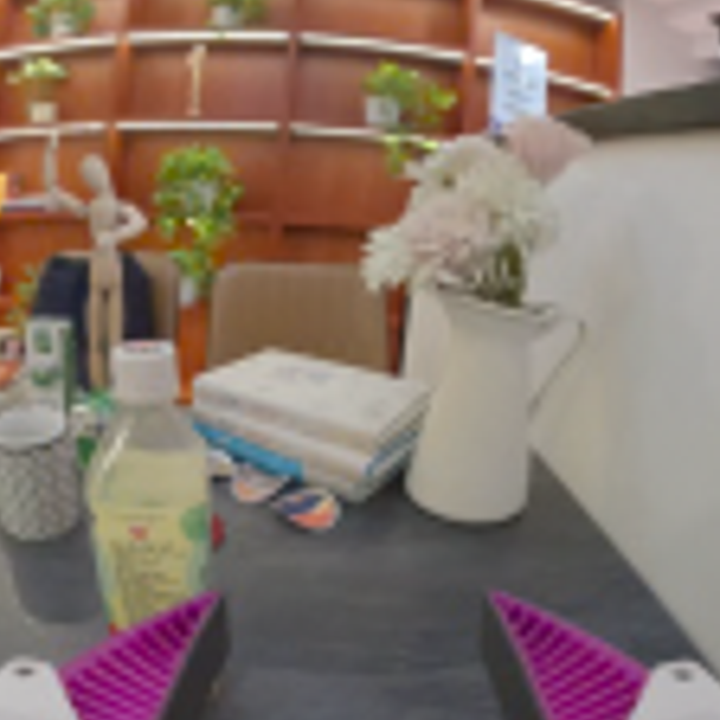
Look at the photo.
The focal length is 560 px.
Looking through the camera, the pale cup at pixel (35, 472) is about 39.6 centimeters away.
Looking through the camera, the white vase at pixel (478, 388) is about 50.5 centimeters away.
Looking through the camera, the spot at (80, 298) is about 120.5 centimeters away.
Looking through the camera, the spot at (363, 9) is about 233.8 centimeters away.
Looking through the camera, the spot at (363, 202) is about 259.4 centimeters away.
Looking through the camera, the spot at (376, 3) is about 233.4 centimeters away.
